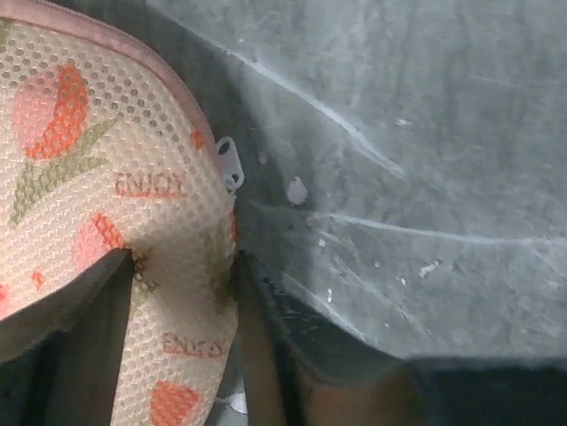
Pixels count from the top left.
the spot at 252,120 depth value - 16 cm
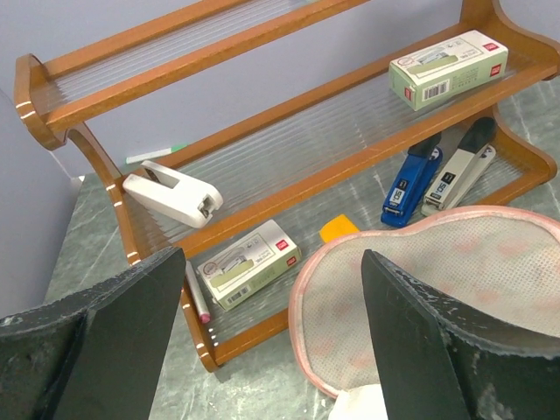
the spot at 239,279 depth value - 44 cm
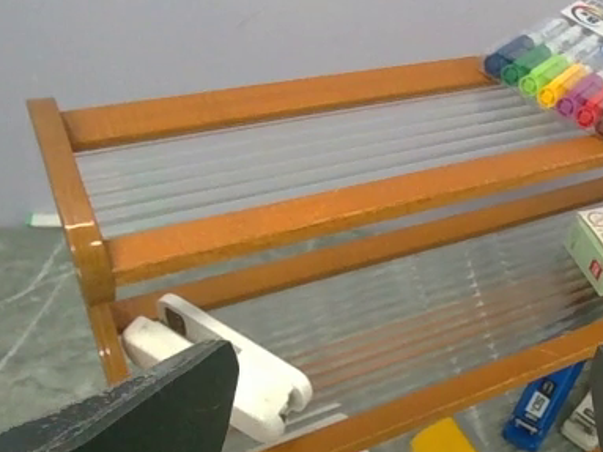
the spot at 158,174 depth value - 32 cm
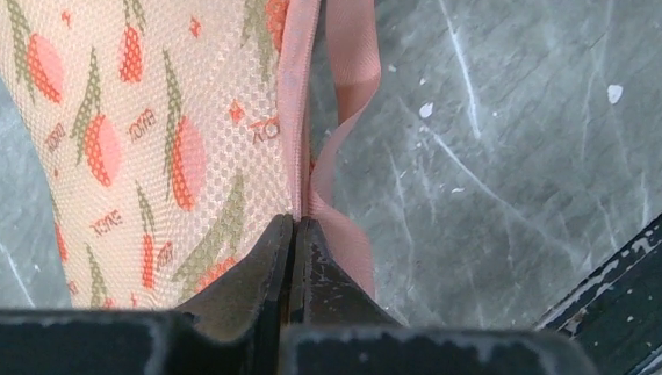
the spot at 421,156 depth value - 27 cm
